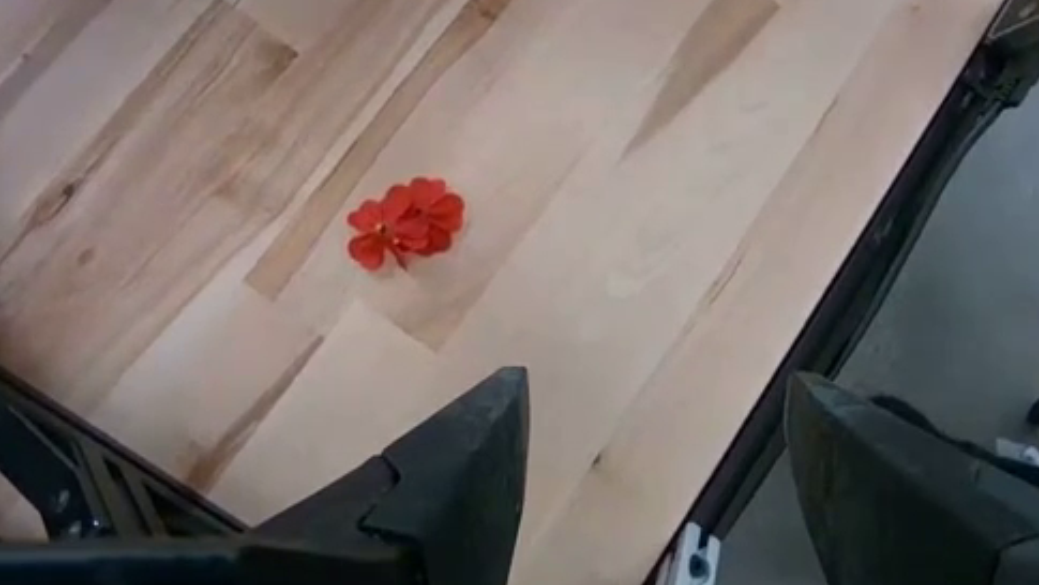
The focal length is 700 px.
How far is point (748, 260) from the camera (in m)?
0.349
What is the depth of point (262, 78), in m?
0.313
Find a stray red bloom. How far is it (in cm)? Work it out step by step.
Pixel: (408, 223)
Edge pixels: (347, 246), (460, 201)
Size in the image = sqrt((460 - 347)^2 + (246 - 201)^2) = 122 px
Real size: about 5.4 cm
Depth = focal length * real size / size in the image = 700 * 5.4 / 122 = 31.0 cm
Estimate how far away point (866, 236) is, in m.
0.362
